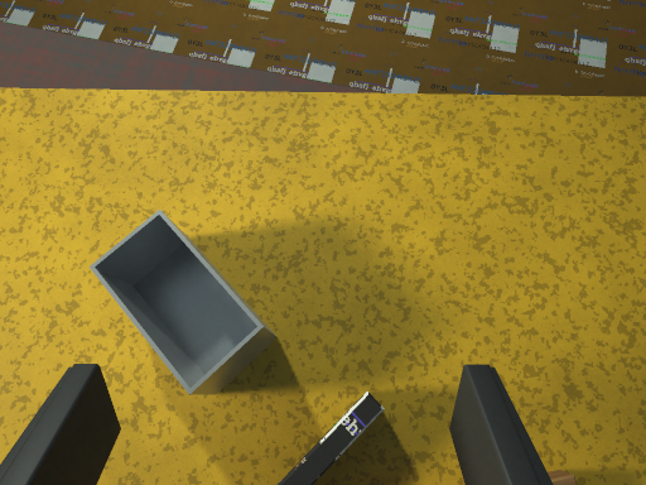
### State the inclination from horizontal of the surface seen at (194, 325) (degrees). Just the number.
0

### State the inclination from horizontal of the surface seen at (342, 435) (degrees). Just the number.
0

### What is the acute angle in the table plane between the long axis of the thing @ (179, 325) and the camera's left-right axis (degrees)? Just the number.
47

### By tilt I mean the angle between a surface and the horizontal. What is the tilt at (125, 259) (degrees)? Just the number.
90

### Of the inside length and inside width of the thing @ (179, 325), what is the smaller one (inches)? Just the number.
1.3

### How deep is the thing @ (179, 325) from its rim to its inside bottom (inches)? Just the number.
1.4

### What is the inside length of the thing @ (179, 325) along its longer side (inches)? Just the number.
2.6

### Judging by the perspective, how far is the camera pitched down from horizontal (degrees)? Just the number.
72

